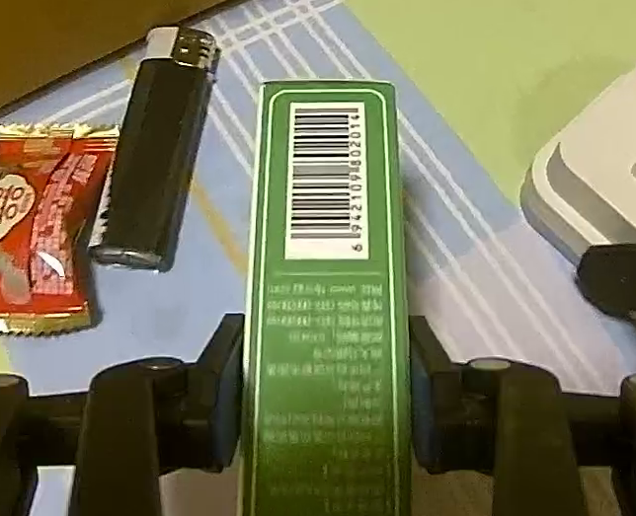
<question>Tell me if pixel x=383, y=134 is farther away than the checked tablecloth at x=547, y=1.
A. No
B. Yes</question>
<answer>A. No</answer>
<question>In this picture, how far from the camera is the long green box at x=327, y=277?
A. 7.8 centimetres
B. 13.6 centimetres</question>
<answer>B. 13.6 centimetres</answer>
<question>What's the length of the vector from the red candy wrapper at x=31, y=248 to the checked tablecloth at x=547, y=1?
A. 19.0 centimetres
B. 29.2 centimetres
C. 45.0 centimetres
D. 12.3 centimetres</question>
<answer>A. 19.0 centimetres</answer>
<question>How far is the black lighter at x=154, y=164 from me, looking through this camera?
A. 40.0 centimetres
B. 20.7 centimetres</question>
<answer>B. 20.7 centimetres</answer>
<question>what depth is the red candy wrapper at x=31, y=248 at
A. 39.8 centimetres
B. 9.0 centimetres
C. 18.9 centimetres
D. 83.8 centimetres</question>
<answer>C. 18.9 centimetres</answer>
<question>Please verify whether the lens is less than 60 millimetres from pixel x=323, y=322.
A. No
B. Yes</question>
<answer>A. No</answer>
